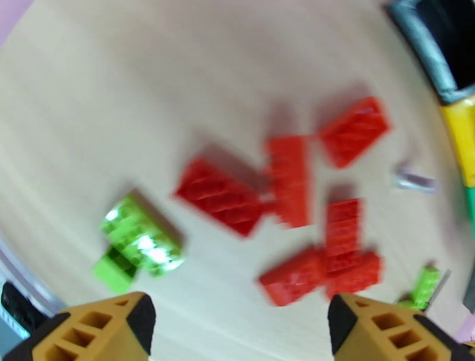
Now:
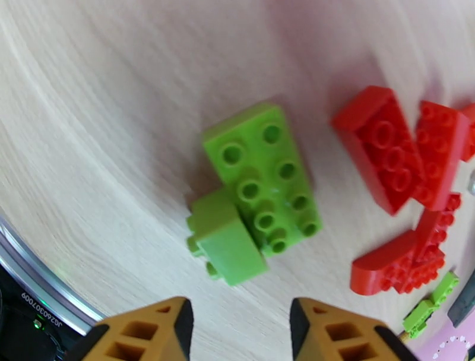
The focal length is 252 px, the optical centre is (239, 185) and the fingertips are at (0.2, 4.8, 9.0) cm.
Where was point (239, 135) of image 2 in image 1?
[111, 217]
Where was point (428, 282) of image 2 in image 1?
[366, 288]
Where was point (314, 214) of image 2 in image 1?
[169, 251]
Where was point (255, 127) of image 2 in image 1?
[116, 212]
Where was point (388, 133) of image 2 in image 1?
[201, 187]
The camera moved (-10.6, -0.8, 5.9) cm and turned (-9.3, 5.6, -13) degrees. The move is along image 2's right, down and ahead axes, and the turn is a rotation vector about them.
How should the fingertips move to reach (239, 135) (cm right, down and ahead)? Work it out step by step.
In image 1: (111, 217)
Lens distortion: too large to triangulate
Depth by eye ≈ 9.0 cm
Right of the camera = (x − centre x) × depth / focal length = (239 − 239) × 9.0 / 252 = 0.0 cm
Down from the camera = (y − centre y) × depth / focal length = (135 − 185) × 9.0 / 252 = -1.8 cm
Offset = (right, down, depth) − fingertips = (0.0, -1.8, 9.0) − (0.2, 4.8, 9.0) = (-0.2, -6.6, 0.0) cm
Between the fingers? no
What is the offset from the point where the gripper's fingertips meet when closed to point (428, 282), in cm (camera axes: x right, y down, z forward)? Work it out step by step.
In image 1: (366, 288)
Lens distortion: too large to triangulate
Depth by eye ≈ 17.8 cm
Right of the camera ≈ 19.0 cm
Down from the camera ≈ 9.7 cm
Offset = (right, down, depth) − fingertips = (19.0, 9.7, 17.8) − (0.2, 4.8, 9.0) = (18.8, 4.9, 8.8) cm
Between the fingers? no
